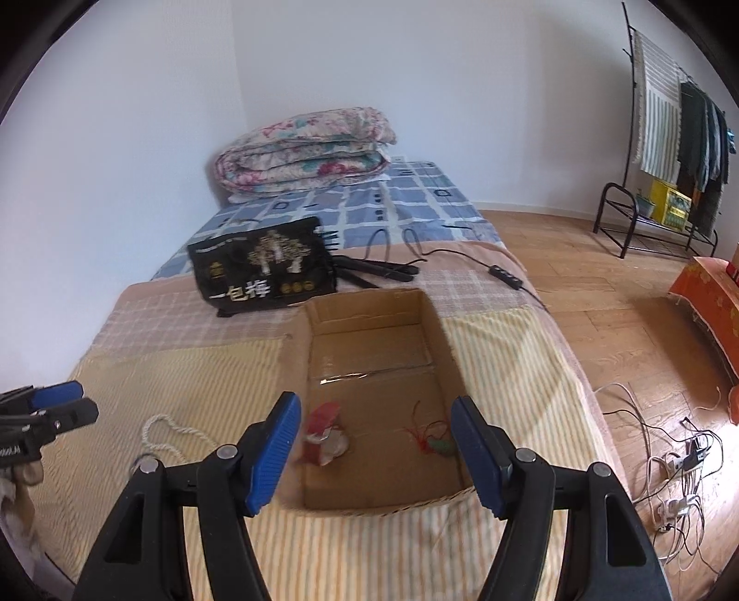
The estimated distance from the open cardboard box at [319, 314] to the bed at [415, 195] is 28 in.
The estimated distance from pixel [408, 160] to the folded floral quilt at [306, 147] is 27 in.
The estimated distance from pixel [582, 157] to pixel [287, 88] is 73 in.
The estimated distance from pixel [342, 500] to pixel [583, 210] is 87 in.
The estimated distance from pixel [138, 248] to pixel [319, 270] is 26 in.
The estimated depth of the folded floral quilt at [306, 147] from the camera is 37 in.
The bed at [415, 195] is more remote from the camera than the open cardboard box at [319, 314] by 21 in.
